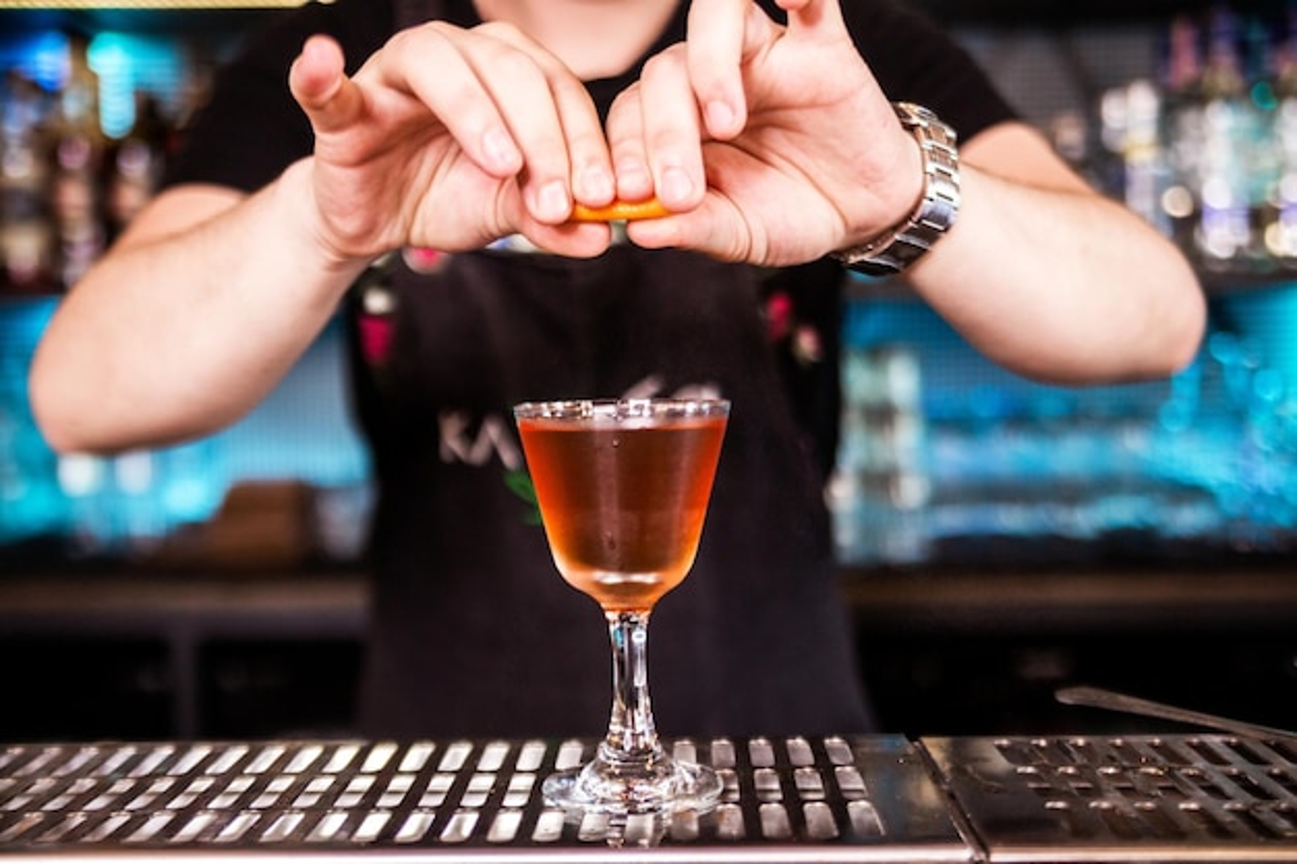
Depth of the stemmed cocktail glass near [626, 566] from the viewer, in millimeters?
About 797 millimeters.
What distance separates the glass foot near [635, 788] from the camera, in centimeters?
About 75.9 centimeters.
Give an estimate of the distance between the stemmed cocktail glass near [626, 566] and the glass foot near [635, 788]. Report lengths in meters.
About 0.086 meters.
